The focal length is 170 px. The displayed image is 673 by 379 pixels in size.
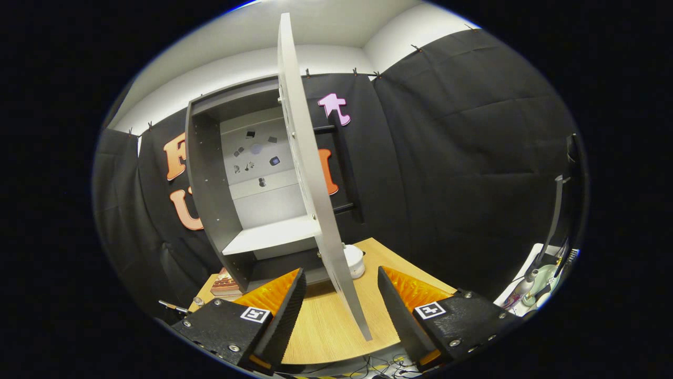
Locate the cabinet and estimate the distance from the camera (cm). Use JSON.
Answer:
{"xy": [247, 184], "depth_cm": 55.8}

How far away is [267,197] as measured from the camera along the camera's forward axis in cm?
58.6

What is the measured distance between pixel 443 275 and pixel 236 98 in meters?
1.34

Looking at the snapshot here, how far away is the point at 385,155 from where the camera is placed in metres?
0.83

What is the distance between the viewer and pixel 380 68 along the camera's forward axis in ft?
2.50

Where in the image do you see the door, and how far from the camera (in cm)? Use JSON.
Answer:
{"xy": [315, 200], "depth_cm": 11.7}

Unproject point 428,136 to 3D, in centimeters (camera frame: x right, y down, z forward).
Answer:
(43.0, -30.8, 67.0)

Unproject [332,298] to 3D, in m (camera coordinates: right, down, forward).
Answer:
(-0.017, 0.389, 0.451)

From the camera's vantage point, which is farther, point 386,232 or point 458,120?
point 386,232

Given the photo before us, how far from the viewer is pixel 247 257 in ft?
1.71

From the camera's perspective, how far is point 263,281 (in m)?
0.44

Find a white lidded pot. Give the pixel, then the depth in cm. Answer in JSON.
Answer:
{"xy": [356, 260], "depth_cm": 52.4}

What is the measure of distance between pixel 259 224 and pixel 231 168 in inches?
10.59

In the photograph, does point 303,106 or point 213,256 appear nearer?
point 303,106

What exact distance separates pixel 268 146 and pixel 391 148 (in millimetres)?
618

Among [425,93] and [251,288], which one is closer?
[251,288]

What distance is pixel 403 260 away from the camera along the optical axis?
1.920 ft

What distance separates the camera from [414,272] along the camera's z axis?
488mm

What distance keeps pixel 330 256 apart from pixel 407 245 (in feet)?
3.29

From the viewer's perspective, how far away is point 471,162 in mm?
526
